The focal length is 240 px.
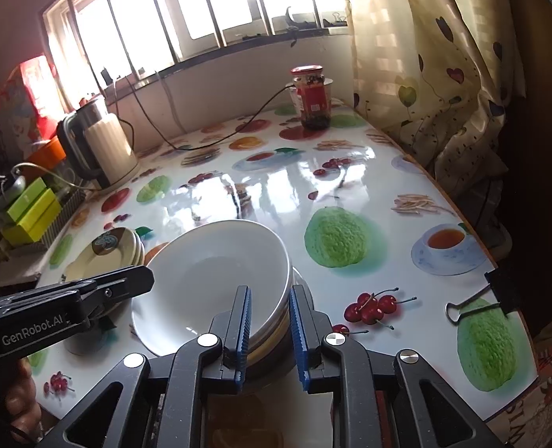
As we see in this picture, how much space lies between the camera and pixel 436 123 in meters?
0.444

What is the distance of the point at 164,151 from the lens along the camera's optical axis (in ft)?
1.997

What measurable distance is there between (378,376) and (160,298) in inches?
5.80

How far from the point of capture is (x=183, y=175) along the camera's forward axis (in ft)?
1.490

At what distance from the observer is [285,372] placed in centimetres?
13.8

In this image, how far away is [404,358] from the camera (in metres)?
0.062

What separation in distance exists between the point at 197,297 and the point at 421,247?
0.715 feet

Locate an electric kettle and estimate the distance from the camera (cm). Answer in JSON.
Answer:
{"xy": [101, 146], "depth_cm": 44.3}

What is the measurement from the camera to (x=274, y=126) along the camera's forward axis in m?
0.546

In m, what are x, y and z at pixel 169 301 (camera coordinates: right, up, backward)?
(-0.075, -0.054, -0.154)

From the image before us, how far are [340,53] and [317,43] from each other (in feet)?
0.231

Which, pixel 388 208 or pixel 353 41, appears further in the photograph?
pixel 353 41

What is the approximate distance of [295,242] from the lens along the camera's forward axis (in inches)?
10.44

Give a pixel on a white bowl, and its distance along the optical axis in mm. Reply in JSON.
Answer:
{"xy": [208, 273], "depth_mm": 169}

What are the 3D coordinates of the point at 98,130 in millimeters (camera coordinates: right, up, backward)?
(-408, 222, -422)

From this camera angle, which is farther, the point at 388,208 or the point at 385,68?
the point at 385,68

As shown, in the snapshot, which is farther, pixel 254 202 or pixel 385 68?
pixel 385 68

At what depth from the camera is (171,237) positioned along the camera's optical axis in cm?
31.8

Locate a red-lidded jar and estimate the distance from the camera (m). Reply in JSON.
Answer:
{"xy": [313, 95], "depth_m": 0.427}

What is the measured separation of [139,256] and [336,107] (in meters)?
0.574

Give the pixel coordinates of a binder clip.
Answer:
(476, 300)

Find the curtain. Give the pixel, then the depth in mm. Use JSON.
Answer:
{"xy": [444, 79], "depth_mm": 404}
